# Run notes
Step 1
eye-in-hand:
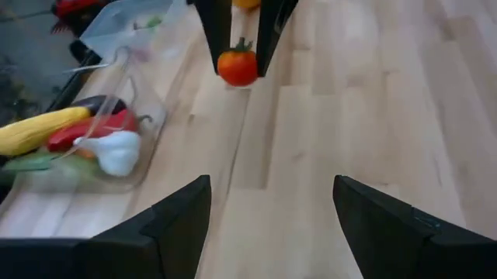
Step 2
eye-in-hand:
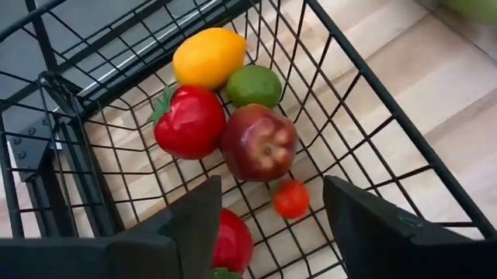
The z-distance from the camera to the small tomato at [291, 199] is 0.22 metres.
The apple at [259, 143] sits 0.18 metres from the camera.
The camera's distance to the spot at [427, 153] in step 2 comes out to 0.11 metres.
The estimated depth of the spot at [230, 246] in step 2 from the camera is 0.19 metres.
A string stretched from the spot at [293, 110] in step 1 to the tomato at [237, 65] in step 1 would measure 0.16 metres.
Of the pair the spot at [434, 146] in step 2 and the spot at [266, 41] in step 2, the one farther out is the spot at [266, 41] in step 2.
